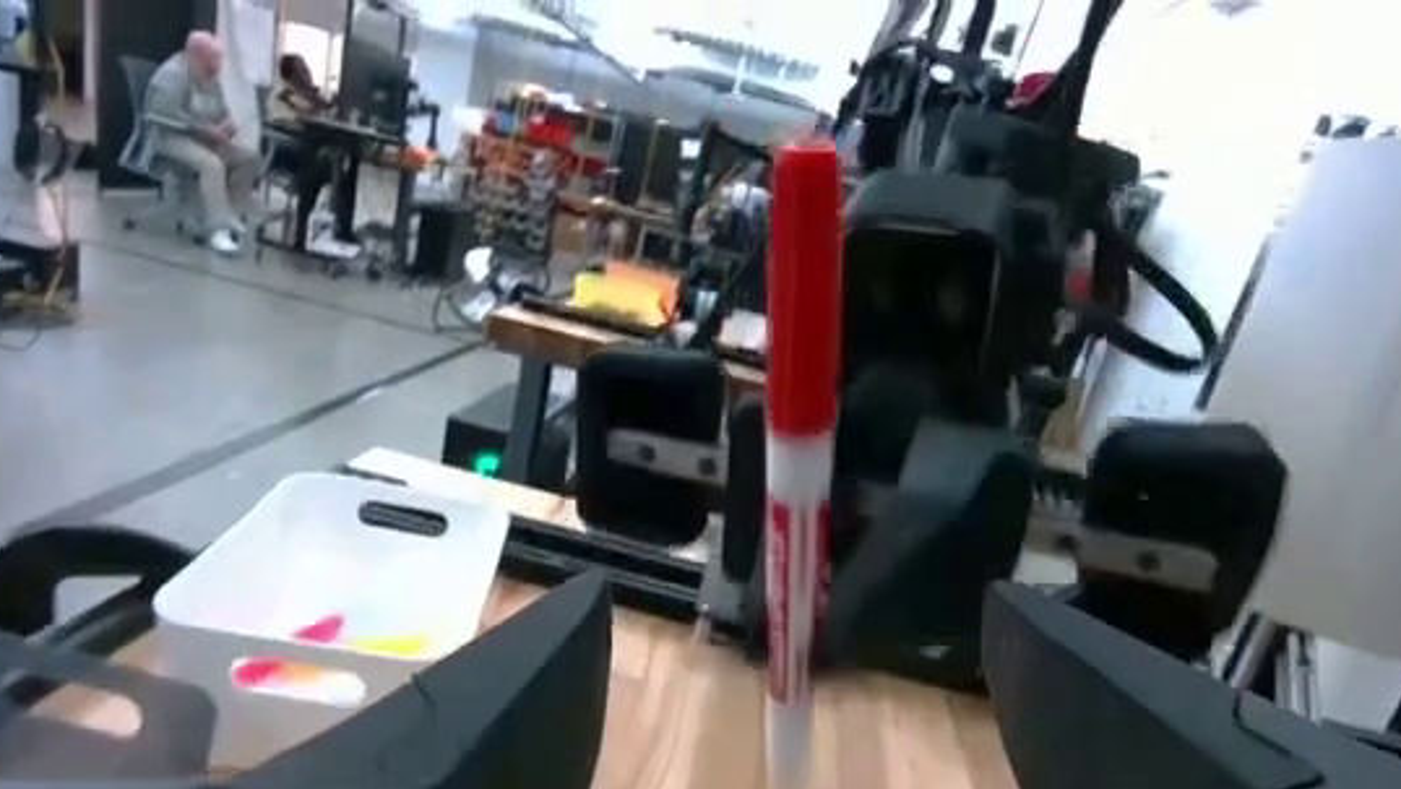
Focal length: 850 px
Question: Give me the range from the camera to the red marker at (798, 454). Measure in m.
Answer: About 0.140 meters

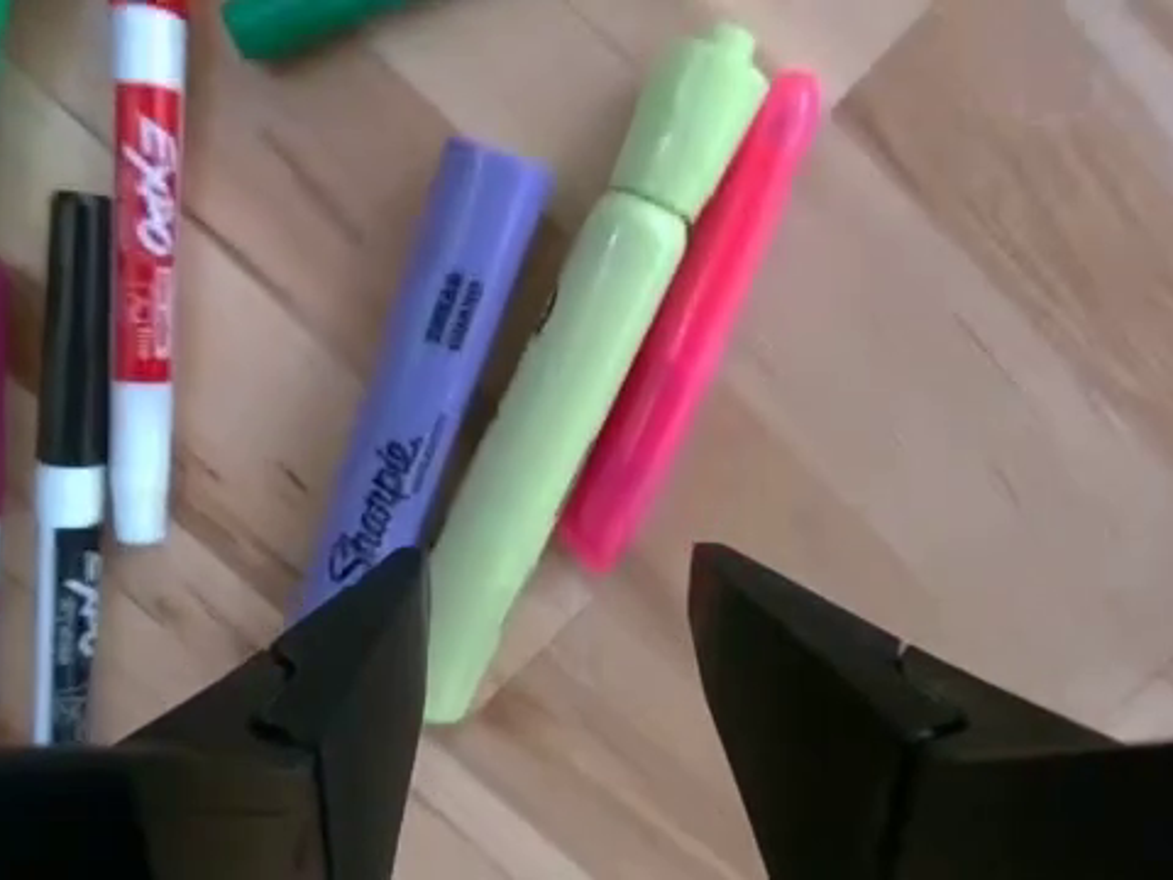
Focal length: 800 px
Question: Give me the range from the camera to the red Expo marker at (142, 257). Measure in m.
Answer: About 0.131 meters

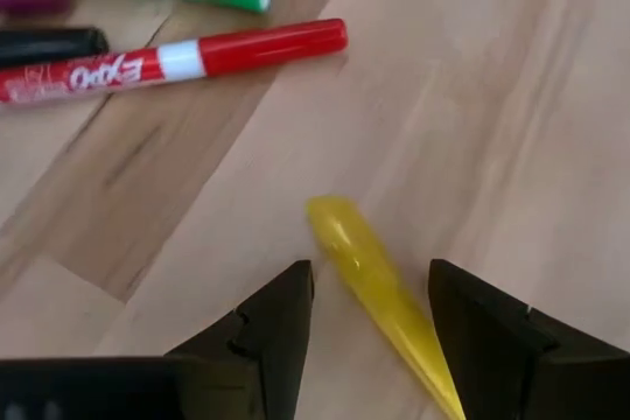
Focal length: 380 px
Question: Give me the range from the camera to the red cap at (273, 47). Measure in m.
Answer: About 0.117 meters

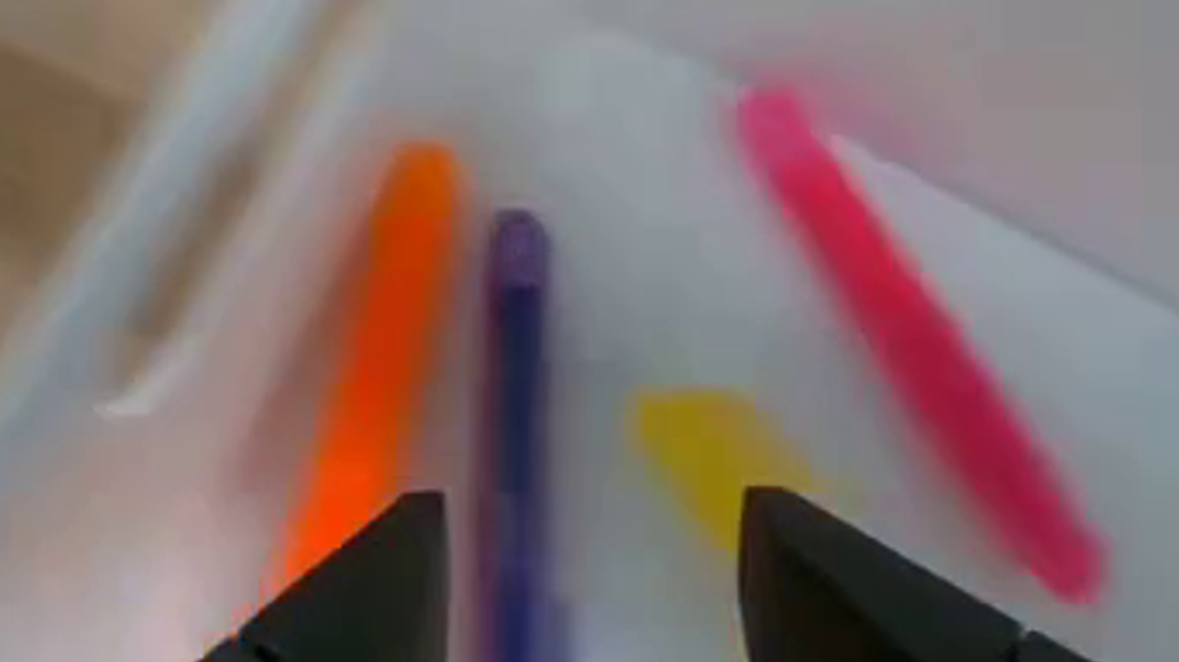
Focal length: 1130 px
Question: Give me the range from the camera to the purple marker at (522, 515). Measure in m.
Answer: About 0.162 meters

